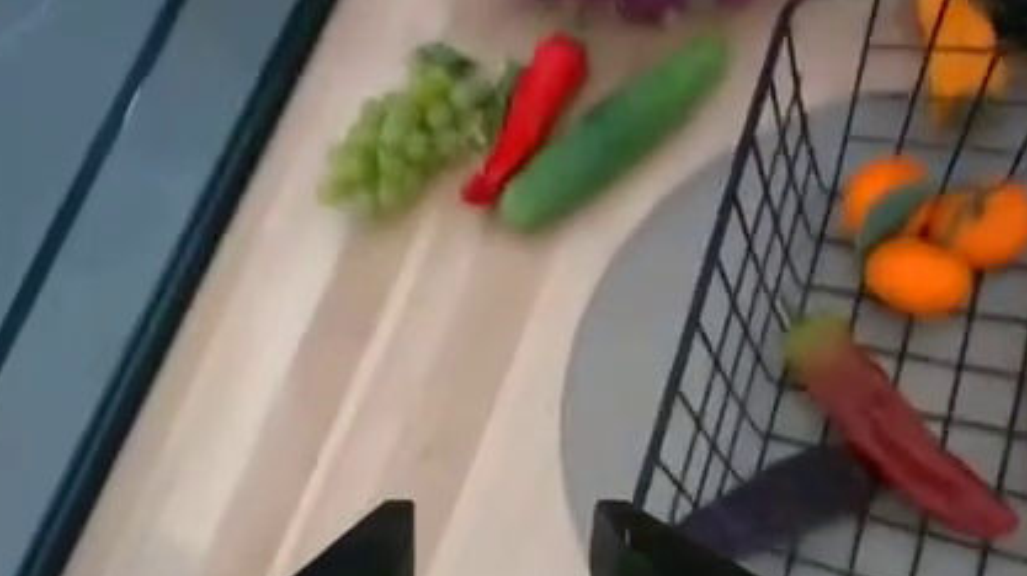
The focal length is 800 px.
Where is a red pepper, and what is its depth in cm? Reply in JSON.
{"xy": [550, 82], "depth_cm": 49.9}
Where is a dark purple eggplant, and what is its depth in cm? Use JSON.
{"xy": [813, 488], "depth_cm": 35.8}
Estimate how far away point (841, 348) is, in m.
0.387
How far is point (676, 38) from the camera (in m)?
0.525
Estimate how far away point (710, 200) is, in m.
0.487
